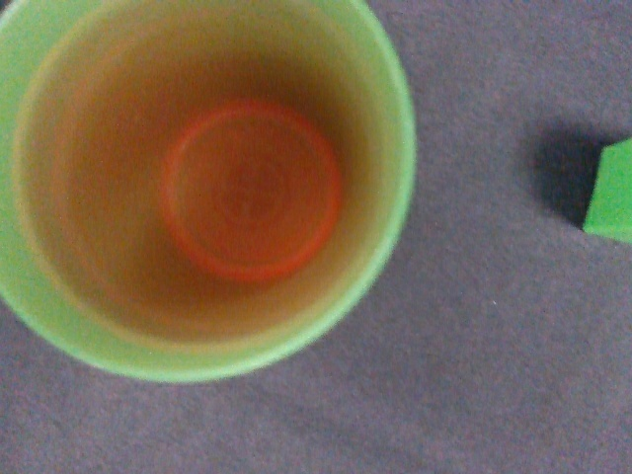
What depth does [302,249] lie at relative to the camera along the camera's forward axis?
18.4cm

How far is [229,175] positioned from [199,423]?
0.302 ft

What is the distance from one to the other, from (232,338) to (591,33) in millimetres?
173

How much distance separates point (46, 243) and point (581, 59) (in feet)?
0.604

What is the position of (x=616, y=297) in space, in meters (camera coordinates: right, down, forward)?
(0.105, 0.021, 0.213)

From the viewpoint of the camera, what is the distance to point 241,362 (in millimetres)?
102

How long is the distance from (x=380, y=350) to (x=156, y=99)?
0.380ft

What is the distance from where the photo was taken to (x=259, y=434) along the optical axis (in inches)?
8.50

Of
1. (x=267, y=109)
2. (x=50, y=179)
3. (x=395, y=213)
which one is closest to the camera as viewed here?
(x=395, y=213)

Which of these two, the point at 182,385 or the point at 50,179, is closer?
the point at 50,179

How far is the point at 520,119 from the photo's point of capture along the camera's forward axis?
0.213 metres

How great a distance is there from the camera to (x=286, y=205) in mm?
187

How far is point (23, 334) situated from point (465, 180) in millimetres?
168

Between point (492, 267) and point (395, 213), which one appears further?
point (492, 267)

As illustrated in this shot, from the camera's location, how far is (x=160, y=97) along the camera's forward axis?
6.08 inches

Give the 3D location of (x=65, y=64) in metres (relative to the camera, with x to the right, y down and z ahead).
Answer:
(-0.050, -0.034, 0.119)

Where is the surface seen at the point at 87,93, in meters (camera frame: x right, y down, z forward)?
(-0.049, -0.031, 0.130)

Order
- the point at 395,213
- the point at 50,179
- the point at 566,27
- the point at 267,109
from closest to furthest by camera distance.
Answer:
1. the point at 395,213
2. the point at 50,179
3. the point at 267,109
4. the point at 566,27

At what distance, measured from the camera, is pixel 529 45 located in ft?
0.698

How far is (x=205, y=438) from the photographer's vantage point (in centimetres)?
21.6

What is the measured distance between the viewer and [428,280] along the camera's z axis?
0.703 ft

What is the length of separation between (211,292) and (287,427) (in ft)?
0.259

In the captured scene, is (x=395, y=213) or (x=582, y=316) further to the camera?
(x=582, y=316)
